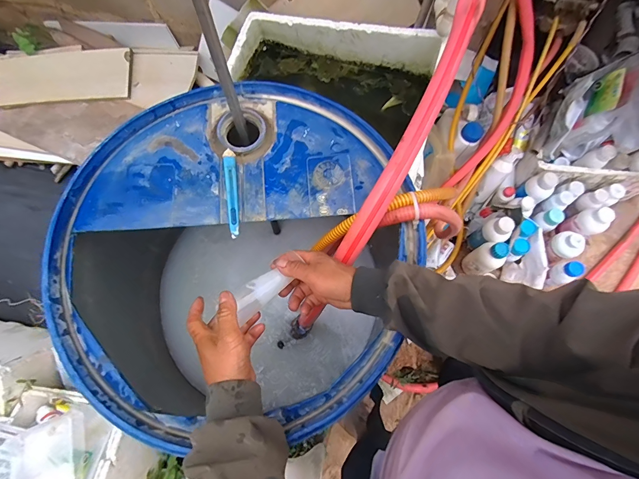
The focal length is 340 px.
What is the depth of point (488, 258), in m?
1.148
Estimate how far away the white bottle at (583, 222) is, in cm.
116.5
